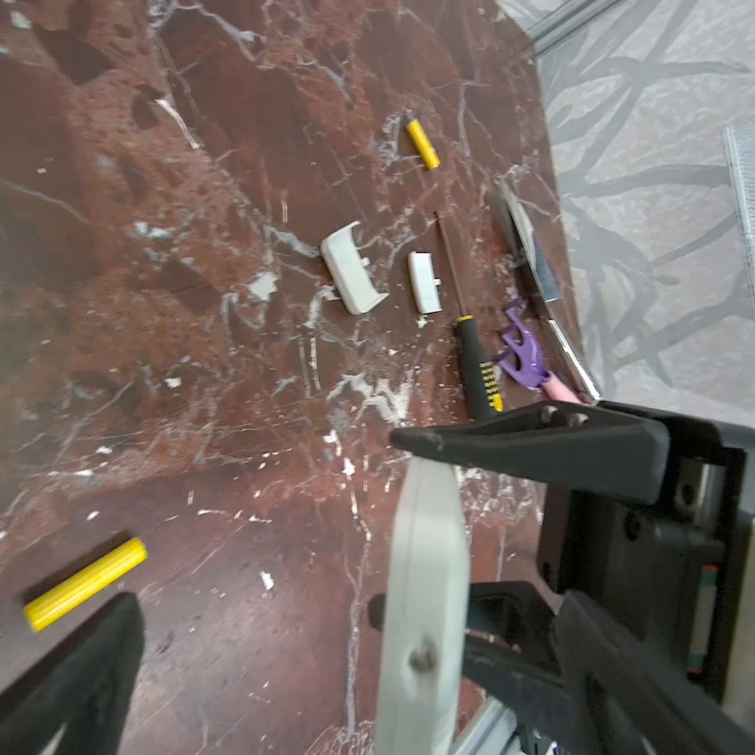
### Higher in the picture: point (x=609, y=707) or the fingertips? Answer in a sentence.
The fingertips are higher in the picture.

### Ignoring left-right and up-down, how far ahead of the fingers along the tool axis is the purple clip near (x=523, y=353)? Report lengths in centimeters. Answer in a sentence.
Counting only the direction the gripper points, the purple clip near (x=523, y=353) is ahead of the jaw tips by 37.8 centimeters.

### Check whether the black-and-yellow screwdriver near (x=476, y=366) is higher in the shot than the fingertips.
Yes.

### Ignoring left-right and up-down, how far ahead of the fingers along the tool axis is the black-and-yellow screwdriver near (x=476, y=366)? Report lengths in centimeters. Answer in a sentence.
Counting only the direction the gripper points, the black-and-yellow screwdriver near (x=476, y=366) is ahead of the jaw tips by 28.4 centimeters.

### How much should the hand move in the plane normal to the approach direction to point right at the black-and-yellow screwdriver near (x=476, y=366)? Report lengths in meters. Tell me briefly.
Go 0.119 meters to the right and 0.077 meters down.

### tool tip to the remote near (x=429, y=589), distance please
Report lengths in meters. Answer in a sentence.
Measured from the fingertips, the remote near (x=429, y=589) is 0.023 meters away.

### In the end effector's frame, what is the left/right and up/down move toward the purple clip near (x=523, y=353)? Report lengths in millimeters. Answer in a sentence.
It's 204 millimeters to the right and 107 millimeters down in the gripper's frame.

